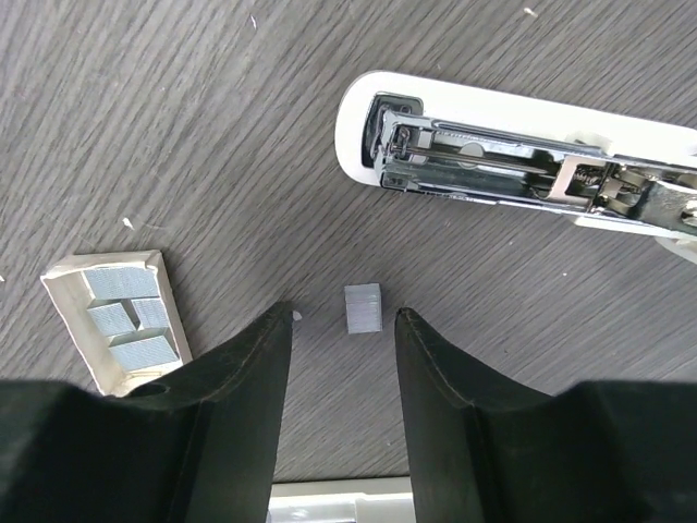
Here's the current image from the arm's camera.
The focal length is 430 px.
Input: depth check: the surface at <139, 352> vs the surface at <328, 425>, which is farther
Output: the surface at <328, 425>
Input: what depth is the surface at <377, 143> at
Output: 108 mm
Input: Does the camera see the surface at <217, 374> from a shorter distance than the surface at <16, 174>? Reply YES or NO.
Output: YES
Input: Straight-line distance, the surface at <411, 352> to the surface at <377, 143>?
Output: 53 mm
